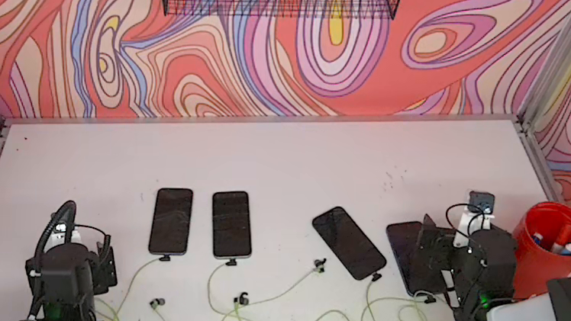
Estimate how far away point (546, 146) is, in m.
1.217
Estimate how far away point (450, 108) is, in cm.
125.9
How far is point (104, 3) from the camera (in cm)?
105.5
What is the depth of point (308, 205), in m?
1.075
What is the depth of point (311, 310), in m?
0.948
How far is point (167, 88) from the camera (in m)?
1.206
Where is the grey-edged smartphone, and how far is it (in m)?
(230, 209), 1.075 m
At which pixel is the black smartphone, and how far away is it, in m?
(359, 256), 1.016 m
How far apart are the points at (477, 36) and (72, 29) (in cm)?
79.9
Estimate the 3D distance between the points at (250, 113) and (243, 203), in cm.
26.4
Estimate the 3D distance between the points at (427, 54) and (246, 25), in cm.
37.5
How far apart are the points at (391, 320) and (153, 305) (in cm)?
40.1
